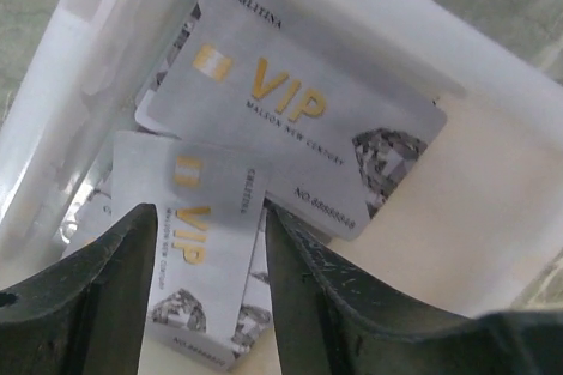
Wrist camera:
State the distance between the gripper fingertips and the white credit card located at (261,80). Measure in mm. Return JSON. Answer: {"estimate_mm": 46}
